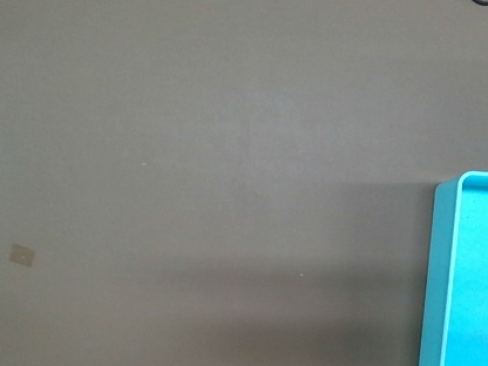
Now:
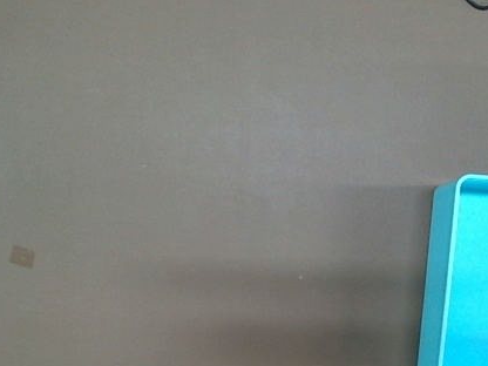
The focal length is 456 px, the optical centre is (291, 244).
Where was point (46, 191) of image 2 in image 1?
[45, 189]
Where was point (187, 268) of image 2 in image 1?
[187, 266]
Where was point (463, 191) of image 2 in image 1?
[465, 188]
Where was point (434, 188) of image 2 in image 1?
[436, 185]
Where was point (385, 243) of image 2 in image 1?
[386, 241]
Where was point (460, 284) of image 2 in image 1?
[462, 282]
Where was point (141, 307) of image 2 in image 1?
[141, 306]
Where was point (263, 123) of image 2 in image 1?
[263, 120]
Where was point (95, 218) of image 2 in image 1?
[94, 216]
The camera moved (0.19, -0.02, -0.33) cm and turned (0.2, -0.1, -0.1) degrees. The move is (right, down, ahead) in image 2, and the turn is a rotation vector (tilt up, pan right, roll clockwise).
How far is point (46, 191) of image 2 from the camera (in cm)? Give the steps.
Match in image 1: (45, 189)
Lens distortion: small
With the camera's turn undone = (45, 189) rotated by (-0.2, 0.1, 0.1) degrees = (46, 190)
Parallax in y = 190 - 191 = -1 px, too small to triangulate
Depth ≈ 56.6 cm
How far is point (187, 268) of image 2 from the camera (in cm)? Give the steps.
Match in image 1: (187, 266)
Lens distortion: small
With the camera's turn undone = (187, 266) rotated by (-0.2, 0.1, 0.1) degrees = (188, 267)
Parallax in x = 188 - 187 = 1 px, too small to triangulate
Depth ≈ 57.7 cm
